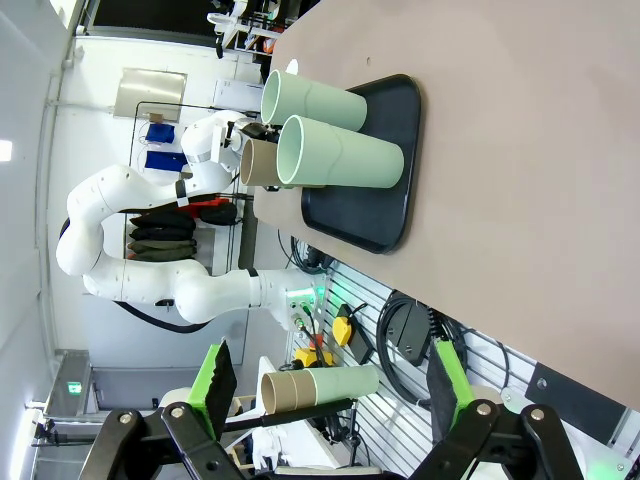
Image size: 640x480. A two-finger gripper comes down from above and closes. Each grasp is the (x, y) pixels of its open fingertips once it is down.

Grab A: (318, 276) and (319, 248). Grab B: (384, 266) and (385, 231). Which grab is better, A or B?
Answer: B

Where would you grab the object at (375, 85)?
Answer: [[374, 258], [377, 237]]

